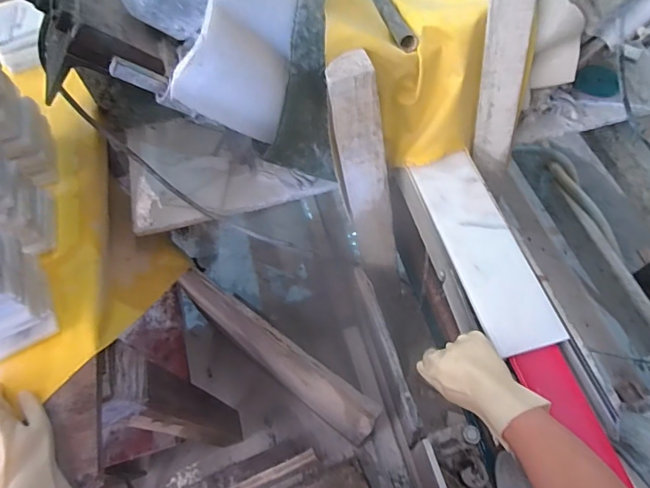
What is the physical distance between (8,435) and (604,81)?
3.669 ft

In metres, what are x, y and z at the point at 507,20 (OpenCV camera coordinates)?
(0.256, -0.314, 0.606)

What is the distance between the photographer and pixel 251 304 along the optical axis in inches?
57.44

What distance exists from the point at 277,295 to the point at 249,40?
3.430 feet

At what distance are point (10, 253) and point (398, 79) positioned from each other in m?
0.56

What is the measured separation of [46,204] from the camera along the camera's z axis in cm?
67.2

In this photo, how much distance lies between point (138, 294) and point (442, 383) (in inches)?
19.43

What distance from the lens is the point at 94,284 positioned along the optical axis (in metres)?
0.63

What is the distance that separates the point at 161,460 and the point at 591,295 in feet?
4.62

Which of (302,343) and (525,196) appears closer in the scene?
(302,343)

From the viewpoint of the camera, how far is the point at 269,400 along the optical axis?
132.6cm

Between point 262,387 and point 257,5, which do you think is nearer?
point 257,5

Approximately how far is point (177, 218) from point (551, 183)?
4.054ft

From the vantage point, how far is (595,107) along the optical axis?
85.6 cm

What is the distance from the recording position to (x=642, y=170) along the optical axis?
3.547 ft

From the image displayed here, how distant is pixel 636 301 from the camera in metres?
1.25

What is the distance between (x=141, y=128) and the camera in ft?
2.83

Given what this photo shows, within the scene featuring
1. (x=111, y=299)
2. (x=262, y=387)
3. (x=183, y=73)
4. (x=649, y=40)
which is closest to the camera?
(x=183, y=73)

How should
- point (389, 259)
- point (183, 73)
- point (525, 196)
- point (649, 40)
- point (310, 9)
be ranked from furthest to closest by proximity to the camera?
point (525, 196) → point (649, 40) → point (389, 259) → point (310, 9) → point (183, 73)

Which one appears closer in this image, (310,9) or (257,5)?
(257,5)

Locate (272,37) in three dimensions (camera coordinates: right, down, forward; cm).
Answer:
(-6.5, -25.9, 54.3)

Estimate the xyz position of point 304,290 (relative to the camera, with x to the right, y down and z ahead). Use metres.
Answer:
(-0.069, 0.157, 1.462)

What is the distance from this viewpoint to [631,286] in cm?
125.4
